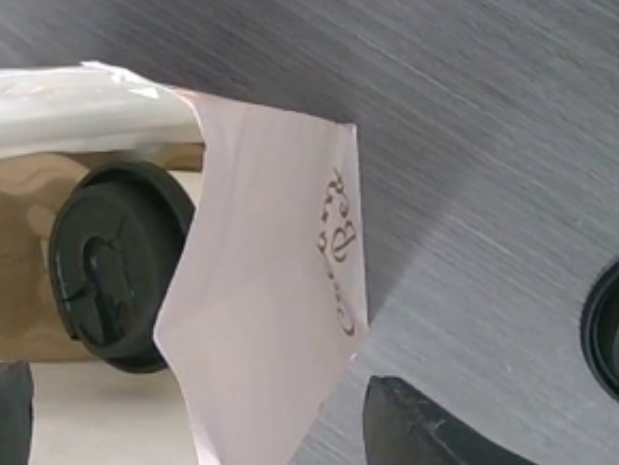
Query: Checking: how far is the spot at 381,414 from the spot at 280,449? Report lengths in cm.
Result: approx. 11.2 centimetres
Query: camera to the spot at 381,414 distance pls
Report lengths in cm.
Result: approx. 13.5 centimetres
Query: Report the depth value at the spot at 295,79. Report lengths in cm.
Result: approx. 44.5 centimetres
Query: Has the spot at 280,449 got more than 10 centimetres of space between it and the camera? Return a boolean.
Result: true
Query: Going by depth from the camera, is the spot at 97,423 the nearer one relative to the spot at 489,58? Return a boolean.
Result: true
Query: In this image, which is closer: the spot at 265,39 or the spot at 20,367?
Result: the spot at 20,367
